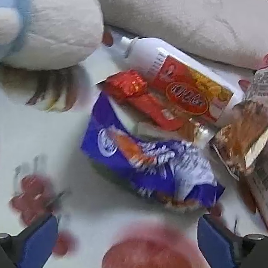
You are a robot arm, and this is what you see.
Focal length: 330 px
1. Along the viewing direction, how far away is the red-and-white tube-shaped pack near <181, 84>?
From the viewpoint of this photo, the red-and-white tube-shaped pack near <181, 84> is 41.1 centimeters away.
2. Along the viewing direction, how far away is the blue-purple packet near <151, 162>?
From the viewpoint of this photo, the blue-purple packet near <151, 162> is 26.4 centimeters away.
3. Along the viewing direction, how far away is the brown cake packet near <264, 119>?
From the viewpoint of this photo, the brown cake packet near <264, 119> is 35.2 centimeters away.
4. Along the viewing direction, how far away is the small red wrapper near <142, 93>?
From the viewpoint of this photo, the small red wrapper near <142, 93> is 39.8 centimeters away.
